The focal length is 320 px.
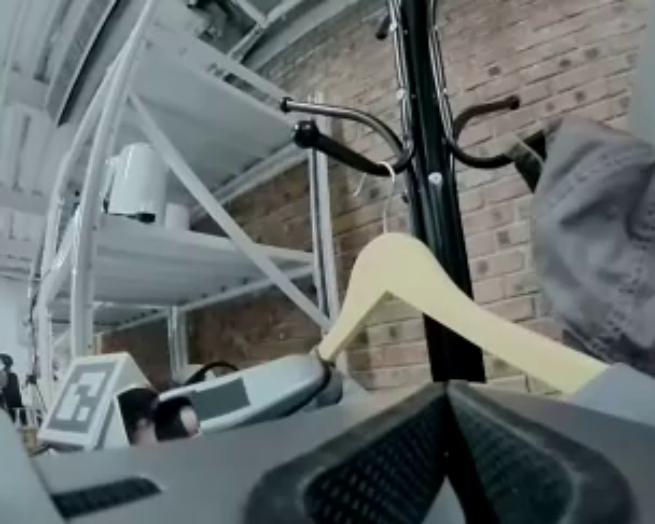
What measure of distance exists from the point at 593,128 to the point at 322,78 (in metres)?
1.274

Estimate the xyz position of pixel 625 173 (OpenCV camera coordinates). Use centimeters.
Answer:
(18.8, -5.6, 14.5)

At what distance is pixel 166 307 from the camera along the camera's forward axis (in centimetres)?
164.3

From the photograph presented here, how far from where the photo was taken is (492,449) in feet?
0.249

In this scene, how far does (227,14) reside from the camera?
4.901ft

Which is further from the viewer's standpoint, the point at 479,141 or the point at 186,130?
the point at 186,130

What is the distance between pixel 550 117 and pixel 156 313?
193.9cm

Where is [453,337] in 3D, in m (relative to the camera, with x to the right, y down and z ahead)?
(0.112, 0.072, 0.282)

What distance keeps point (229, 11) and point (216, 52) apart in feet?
3.378

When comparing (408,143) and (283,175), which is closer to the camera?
(408,143)

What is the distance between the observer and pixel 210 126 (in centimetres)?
103.0

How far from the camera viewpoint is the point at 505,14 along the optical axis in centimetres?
71.8

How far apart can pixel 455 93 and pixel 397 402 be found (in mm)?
958

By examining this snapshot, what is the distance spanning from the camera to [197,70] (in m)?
0.793

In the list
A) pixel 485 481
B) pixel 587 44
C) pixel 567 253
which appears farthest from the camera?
pixel 587 44

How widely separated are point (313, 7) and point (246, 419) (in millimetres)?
1791

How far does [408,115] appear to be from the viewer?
300 mm

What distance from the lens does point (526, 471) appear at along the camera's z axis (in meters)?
0.061

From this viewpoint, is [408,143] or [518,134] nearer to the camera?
[408,143]

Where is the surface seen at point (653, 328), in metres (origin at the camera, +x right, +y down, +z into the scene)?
(0.197, 0.050, 0.135)

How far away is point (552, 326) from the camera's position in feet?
1.969

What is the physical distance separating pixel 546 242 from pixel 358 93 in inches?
42.59

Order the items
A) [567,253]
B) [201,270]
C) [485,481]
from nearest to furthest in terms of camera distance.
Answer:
[485,481]
[567,253]
[201,270]
